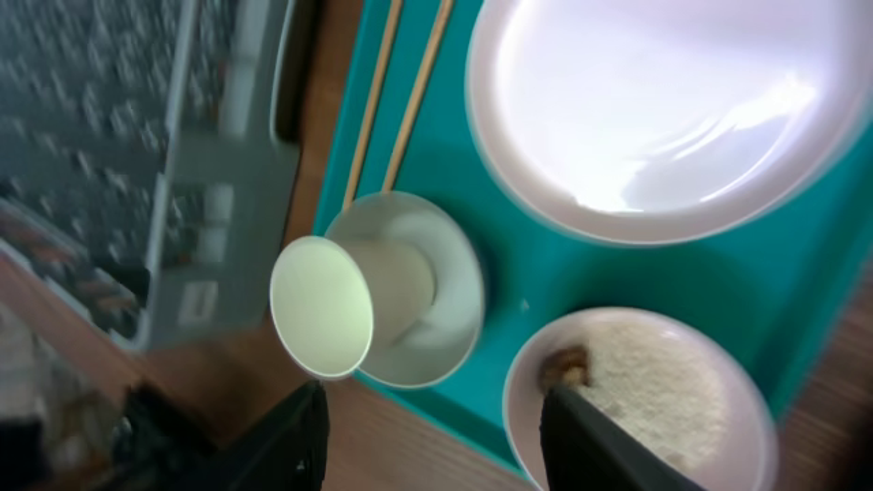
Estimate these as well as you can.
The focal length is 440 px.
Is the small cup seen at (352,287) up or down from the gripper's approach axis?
down
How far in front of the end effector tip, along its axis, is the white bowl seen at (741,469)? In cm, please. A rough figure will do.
approx. 7 centimeters
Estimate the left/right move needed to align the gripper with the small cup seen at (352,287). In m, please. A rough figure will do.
0.04 meters to the left
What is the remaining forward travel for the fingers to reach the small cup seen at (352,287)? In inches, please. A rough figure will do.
approx. 5 inches
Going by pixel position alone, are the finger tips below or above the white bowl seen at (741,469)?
above
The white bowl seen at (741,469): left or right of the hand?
right
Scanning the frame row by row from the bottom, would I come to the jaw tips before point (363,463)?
no
